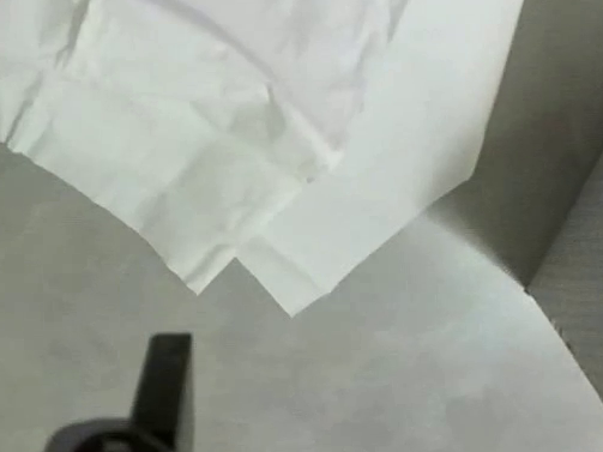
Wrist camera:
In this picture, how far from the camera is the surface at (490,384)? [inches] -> 17.9 in.
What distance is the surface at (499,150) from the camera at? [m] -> 0.407 m.
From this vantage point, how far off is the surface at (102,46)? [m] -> 0.380 m.
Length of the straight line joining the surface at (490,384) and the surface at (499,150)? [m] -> 0.127 m.
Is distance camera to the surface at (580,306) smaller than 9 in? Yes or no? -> No.
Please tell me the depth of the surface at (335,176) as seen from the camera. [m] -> 0.403 m.
